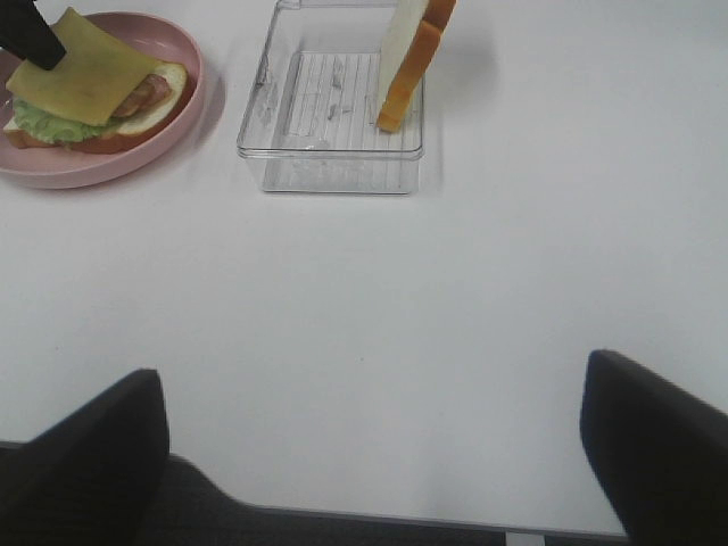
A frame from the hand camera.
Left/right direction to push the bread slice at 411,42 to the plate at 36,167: left.
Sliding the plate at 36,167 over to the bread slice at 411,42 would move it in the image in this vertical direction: up.
